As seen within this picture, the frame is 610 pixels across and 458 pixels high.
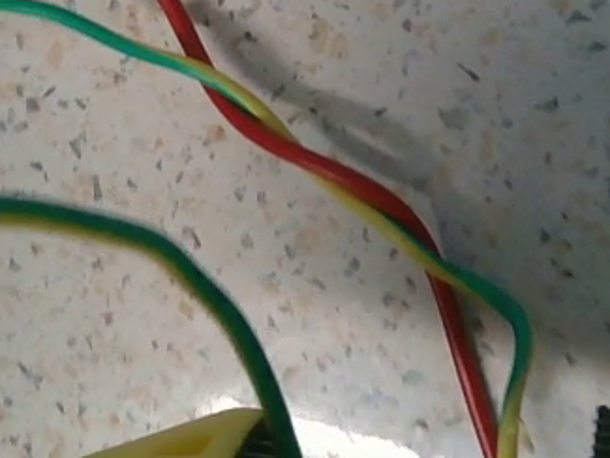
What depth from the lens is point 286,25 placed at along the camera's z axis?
119 mm

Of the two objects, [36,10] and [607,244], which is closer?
[607,244]

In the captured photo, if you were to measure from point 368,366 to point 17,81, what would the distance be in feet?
0.281

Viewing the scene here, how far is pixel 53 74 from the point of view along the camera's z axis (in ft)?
0.469

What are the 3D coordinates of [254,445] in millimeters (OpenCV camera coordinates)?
(-5, 24, 87)

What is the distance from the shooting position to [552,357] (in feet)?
0.359

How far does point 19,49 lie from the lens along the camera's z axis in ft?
0.478

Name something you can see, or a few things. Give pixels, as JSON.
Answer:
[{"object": "yellow-green wire", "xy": [520, 355]}, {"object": "red wire", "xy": [372, 190]}]

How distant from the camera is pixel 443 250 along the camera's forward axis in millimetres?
114

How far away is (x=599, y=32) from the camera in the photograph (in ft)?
0.318

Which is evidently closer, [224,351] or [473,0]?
[473,0]

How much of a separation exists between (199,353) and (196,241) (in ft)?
0.068

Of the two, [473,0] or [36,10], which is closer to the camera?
[473,0]

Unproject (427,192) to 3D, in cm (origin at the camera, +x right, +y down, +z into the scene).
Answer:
(1.9, -0.6, 11.4)

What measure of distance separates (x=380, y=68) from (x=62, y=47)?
2.47 inches

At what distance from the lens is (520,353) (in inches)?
4.35

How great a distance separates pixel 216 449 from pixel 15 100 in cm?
9.3

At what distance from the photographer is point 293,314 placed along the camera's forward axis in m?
0.129
